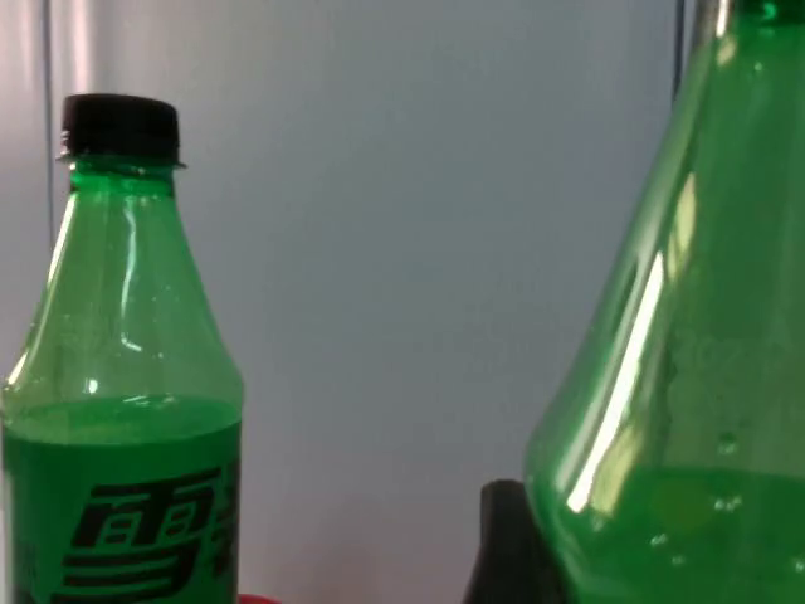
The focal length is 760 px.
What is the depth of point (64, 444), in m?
0.19
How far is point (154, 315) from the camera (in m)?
0.20
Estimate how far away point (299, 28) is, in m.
0.36
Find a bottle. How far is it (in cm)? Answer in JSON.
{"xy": [123, 389], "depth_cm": 19.3}
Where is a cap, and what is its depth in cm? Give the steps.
Pixel: (102, 125)
Endpoints: (119, 154), (123, 94)
Size in pixels = sqrt((123 - 119)^2 + (154 - 94)^2) = 60 px
True size ≈ 1.6 cm
Distance from the camera = focal length * true size / size in pixels = 760 * 1.6 / 60 = 20.3 cm
